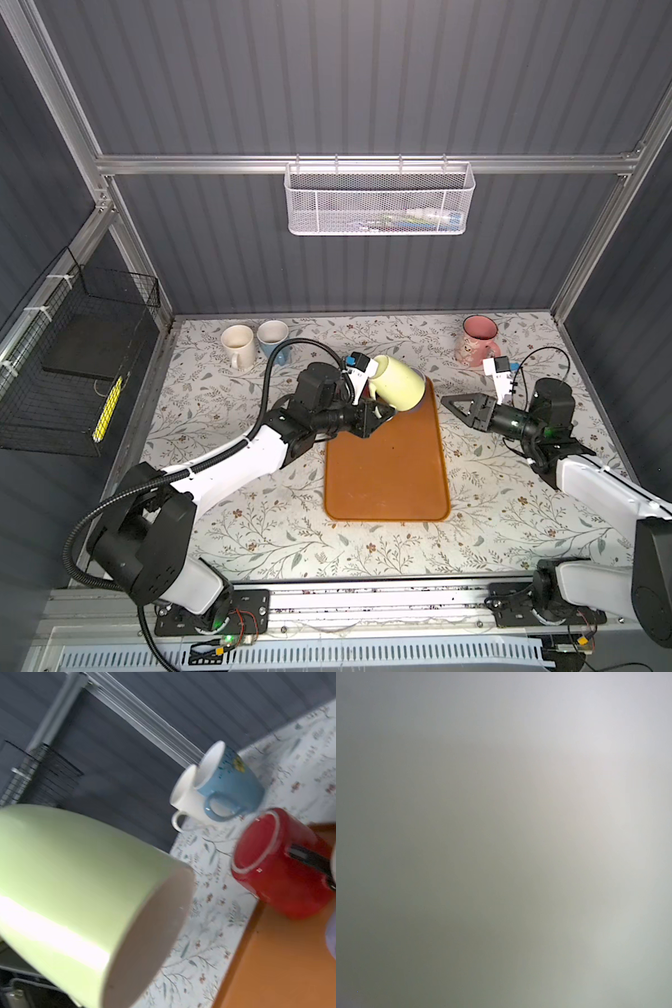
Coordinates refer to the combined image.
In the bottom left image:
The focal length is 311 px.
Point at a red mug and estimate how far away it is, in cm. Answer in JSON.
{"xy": [281, 865], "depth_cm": 29.1}
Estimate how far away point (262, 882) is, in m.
0.303
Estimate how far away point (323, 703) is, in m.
0.544
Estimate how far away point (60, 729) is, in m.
0.736
